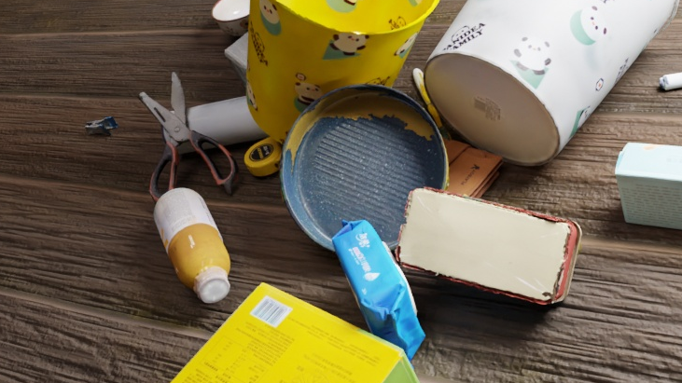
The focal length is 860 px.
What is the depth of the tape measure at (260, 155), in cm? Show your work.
Opposite edges: (264, 138), (264, 177)
Physical span parallel to the image plane ≈ 5.3 cm
Span in the image = 177 − 138 = 39 px
Distance from the camera = focal length × physical span ÷ span in the image = 860 × 5.3 ÷ 39 = 116.9 cm
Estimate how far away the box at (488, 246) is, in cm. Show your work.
Opposite edges: (401, 225), (573, 266)
Physical span parallel to the image plane ≈ 17.6 cm
Span in the image = √((573 − 401)² + (266 − 225)²) = 177 px
Distance from the camera = focal length × physical span ÷ span in the image = 860 × 17.6 ÷ 177 = 85.5 cm
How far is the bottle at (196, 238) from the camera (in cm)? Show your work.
Opposite edges: (168, 190), (220, 301)
Physical span parallel to the image plane ≈ 15.1 cm
Span in the image = √((220 − 168)² + (301 − 190)²) = 123 px
Distance from the camera = focal length × physical span ÷ span in the image = 860 × 15.1 ÷ 123 = 105.6 cm
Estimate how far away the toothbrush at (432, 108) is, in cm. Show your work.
Opposite edges: (415, 67), (444, 136)
Physical span parallel to the image plane ≈ 10.2 cm
Span in the image = √((444 − 415)² + (136 − 67)²) = 75 px
Distance from the camera = focal length × physical span ÷ span in the image = 860 × 10.2 ÷ 75 = 117.0 cm
